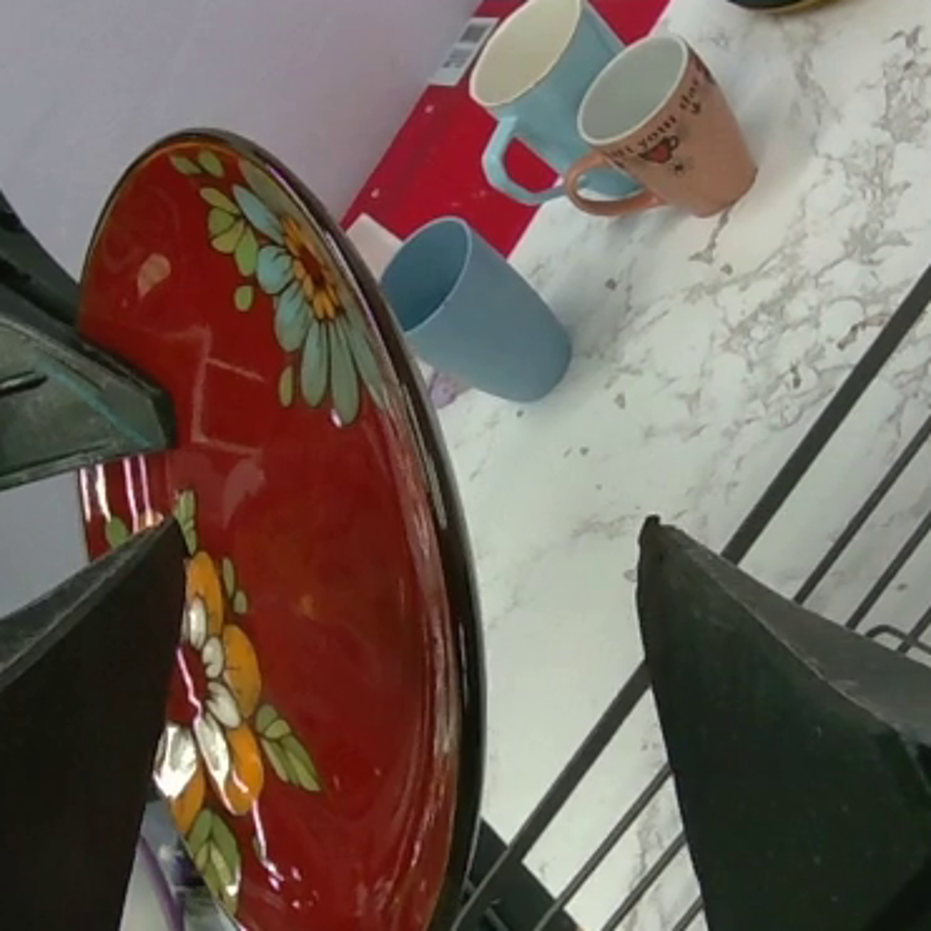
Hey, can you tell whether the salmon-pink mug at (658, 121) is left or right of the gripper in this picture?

Right

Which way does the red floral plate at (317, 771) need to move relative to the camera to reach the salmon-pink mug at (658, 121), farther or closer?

Farther

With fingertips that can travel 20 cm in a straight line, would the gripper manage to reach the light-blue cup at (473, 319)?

No

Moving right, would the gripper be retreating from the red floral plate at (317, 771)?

Yes

